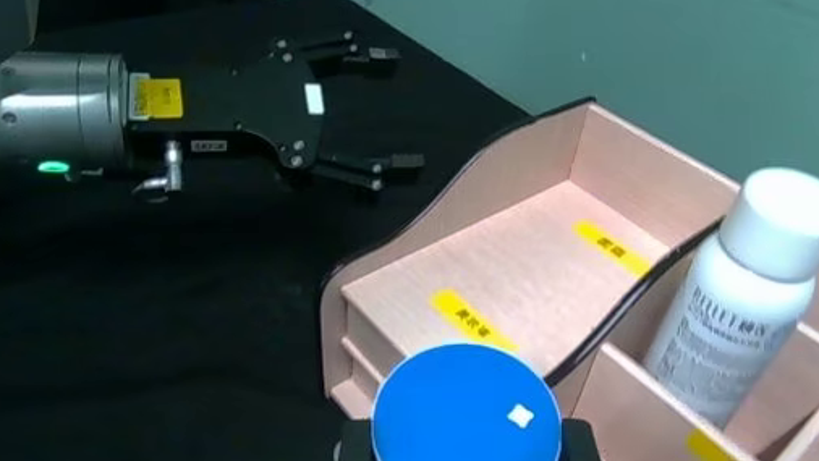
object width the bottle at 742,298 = 4.1 centimetres.
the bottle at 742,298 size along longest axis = 10.1 centimetres.
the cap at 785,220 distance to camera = 21.0 centimetres.
